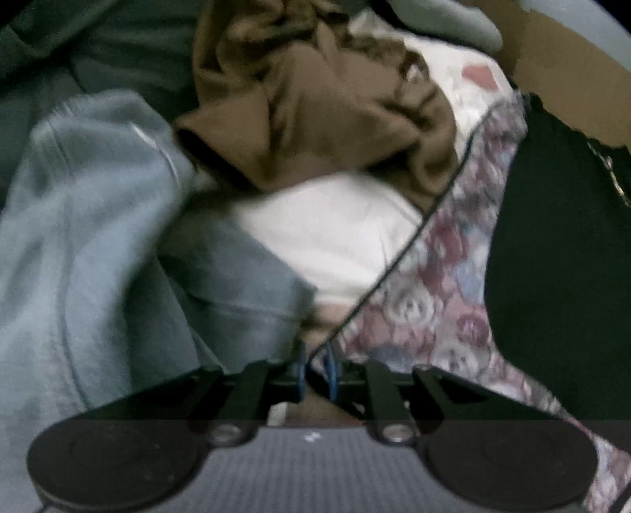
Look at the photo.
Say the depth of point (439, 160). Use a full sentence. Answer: Relative to the camera, point (439, 160) sits at a depth of 219 mm.
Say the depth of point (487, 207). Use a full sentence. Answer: Relative to the camera, point (487, 207) sits at a depth of 232 mm.
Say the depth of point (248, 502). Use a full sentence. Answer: Relative to the camera, point (248, 502) sits at a depth of 39 mm.
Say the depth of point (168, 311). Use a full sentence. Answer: Relative to the camera, point (168, 311) sits at a depth of 117 mm.
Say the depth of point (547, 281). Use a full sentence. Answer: Relative to the camera, point (547, 281) sits at a depth of 201 mm.
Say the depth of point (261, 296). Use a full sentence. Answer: Relative to the camera, point (261, 296) sits at a depth of 172 mm.
